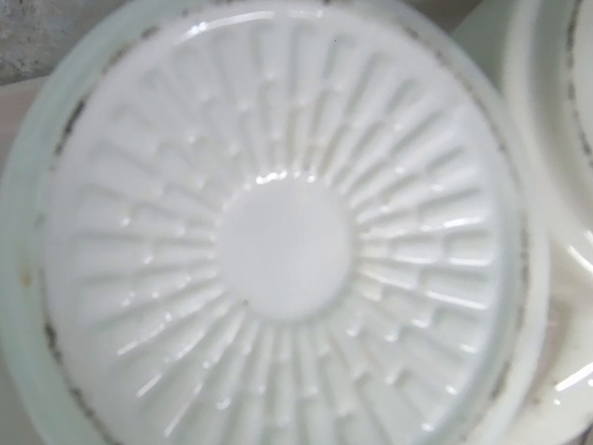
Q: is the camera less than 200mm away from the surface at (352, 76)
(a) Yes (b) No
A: a
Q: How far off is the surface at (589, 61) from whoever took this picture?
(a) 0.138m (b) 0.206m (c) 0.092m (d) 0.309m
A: c
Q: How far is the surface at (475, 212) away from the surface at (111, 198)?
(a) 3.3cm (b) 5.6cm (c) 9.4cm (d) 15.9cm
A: b
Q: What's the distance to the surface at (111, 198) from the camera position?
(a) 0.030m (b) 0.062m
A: b
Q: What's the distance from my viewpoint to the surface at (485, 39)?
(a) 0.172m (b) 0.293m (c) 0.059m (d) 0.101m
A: d
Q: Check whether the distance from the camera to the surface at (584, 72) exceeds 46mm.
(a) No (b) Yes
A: b
